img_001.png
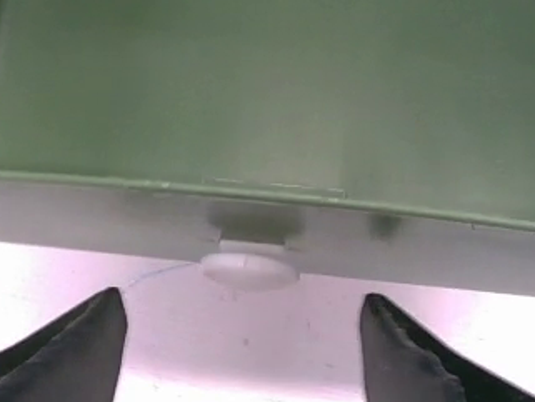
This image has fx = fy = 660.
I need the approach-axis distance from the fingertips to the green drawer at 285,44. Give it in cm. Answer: Approx. 7.7 cm
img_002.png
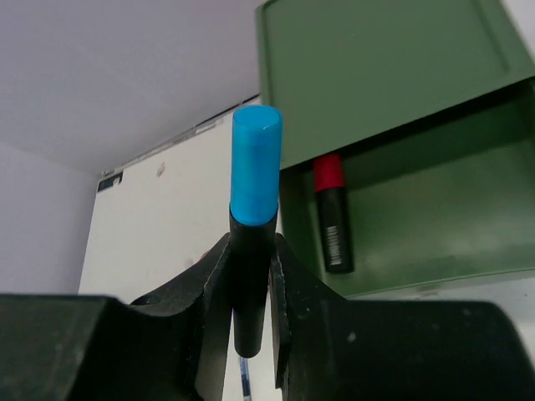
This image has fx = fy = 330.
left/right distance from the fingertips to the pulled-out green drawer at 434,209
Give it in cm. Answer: Right by 13.5 cm
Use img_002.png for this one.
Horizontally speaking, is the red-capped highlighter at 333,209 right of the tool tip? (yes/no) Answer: Yes
